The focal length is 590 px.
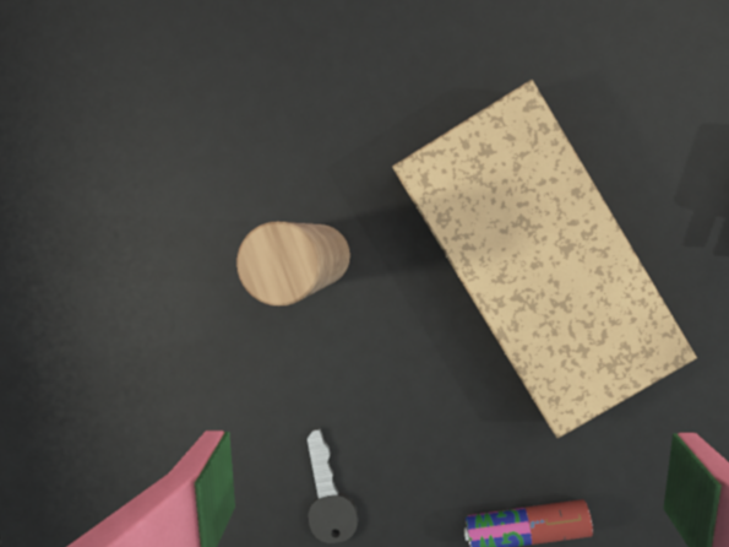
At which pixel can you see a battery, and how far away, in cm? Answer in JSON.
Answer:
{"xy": [528, 525], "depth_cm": 23.5}

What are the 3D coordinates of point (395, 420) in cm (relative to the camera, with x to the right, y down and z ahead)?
(1.3, 6.2, 25.1)

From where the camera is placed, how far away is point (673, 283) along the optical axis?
9.24 inches

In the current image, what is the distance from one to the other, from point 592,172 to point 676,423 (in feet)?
0.364

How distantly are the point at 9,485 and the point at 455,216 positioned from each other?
228 millimetres

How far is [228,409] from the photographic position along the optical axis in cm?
25.9

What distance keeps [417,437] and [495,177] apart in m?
0.114

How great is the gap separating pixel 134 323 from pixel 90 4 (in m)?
0.134

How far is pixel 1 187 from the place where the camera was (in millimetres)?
263

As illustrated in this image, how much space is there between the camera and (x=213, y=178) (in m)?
0.253

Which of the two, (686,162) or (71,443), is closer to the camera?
(686,162)

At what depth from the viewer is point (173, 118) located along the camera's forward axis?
0.253 m

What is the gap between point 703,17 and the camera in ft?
0.742

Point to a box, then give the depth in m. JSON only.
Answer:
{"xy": [544, 260], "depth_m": 0.219}

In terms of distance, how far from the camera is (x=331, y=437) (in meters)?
0.255

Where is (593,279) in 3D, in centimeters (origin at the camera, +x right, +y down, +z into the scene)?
(8.7, 0.2, 21.7)

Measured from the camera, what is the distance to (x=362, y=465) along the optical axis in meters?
0.254

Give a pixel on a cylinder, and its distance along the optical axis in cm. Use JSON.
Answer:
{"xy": [290, 260], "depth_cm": 18.2}

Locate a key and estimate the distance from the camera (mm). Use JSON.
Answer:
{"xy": [328, 498], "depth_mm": 253}

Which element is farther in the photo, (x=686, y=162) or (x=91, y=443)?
(x=91, y=443)
